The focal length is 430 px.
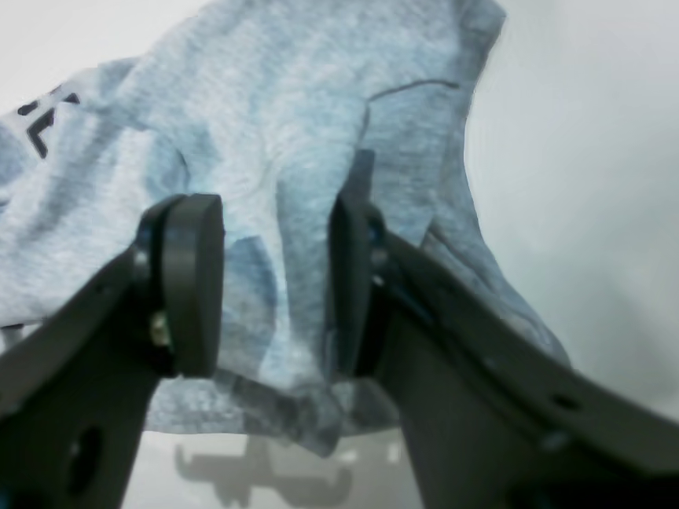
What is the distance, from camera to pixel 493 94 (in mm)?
196

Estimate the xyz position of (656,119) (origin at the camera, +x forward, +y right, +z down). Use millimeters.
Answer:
(193, 133, -57)

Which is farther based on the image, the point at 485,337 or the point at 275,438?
the point at 275,438

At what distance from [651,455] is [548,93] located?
183 mm

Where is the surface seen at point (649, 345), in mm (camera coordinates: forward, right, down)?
(194, 130, 38)

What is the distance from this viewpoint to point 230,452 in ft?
0.67

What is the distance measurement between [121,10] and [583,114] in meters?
0.22

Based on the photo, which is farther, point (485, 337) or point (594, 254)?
point (594, 254)

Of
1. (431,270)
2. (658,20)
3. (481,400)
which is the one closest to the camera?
(481,400)

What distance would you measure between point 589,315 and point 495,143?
0.08 metres

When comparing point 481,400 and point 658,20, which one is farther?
point 658,20

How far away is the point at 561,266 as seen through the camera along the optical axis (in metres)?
0.20

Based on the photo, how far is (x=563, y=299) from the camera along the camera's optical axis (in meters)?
0.20

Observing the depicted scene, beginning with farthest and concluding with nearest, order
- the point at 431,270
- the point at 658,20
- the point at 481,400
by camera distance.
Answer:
the point at 658,20, the point at 431,270, the point at 481,400

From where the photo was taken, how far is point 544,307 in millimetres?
196

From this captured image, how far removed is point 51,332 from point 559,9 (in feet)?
0.74

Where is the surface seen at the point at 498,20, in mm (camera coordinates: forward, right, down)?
(191, 68, -101)

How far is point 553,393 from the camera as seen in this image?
2.30 inches

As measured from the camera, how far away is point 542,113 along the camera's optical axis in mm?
195

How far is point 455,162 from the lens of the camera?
191mm

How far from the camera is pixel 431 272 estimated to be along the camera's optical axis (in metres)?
0.09

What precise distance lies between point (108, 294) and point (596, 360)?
0.644ft

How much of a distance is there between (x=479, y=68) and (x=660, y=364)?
5.78 inches
